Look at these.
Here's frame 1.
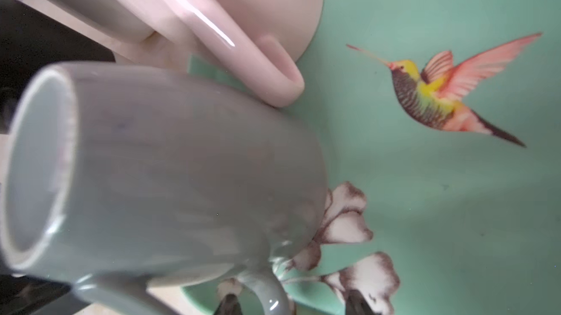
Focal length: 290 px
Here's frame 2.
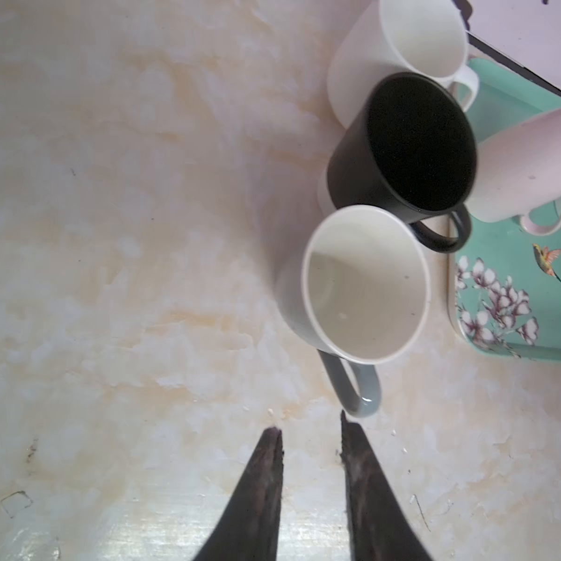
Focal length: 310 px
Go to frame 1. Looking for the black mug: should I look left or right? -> left
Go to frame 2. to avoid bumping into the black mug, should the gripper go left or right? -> left
